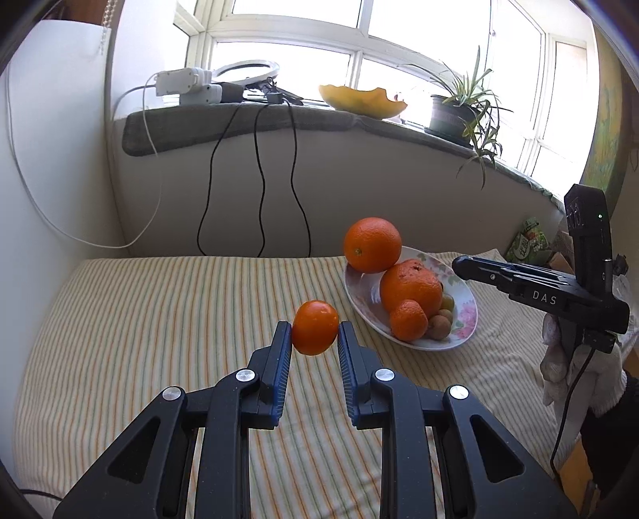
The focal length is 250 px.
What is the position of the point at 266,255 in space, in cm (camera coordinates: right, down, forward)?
(-10.1, -2.1, 50.0)

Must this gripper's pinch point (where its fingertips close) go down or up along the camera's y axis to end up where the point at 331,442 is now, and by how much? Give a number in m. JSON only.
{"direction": "down", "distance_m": 0.104}

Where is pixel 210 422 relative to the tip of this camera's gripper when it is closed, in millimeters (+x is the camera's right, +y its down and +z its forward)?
(-29, 10, -76)

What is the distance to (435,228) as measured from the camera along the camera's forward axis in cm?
57.2

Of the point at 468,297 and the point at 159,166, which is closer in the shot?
the point at 468,297

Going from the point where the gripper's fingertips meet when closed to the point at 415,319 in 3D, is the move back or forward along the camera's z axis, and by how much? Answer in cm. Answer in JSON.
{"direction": "forward", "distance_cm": 6.6}

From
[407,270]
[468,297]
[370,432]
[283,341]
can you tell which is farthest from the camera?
[468,297]

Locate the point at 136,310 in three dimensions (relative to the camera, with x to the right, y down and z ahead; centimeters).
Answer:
(-19.9, 4.9, 21.8)

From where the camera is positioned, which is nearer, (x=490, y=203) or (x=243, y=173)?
(x=243, y=173)

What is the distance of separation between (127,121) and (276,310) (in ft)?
1.36

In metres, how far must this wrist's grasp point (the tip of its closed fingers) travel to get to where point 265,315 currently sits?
0.13

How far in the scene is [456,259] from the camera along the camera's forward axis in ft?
0.66

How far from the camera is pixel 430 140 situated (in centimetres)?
42.5

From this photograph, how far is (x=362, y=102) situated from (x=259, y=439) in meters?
0.50

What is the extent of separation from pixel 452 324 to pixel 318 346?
0.707 feet

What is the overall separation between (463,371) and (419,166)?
16.15 inches

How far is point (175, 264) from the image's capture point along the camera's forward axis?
0.28m

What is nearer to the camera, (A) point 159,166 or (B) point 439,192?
(A) point 159,166

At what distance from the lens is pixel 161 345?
197 millimetres

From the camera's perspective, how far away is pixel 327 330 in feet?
0.35

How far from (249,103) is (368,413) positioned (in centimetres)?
43.0

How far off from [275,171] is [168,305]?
278 mm

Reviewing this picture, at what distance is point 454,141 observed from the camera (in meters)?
0.47

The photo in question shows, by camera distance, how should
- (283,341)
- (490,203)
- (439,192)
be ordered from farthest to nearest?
(490,203) → (439,192) → (283,341)

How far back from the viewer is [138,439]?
0.140ft

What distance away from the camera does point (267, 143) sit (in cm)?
36.5

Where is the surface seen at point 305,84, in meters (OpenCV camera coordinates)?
(-0.043, -0.853, 0.927)
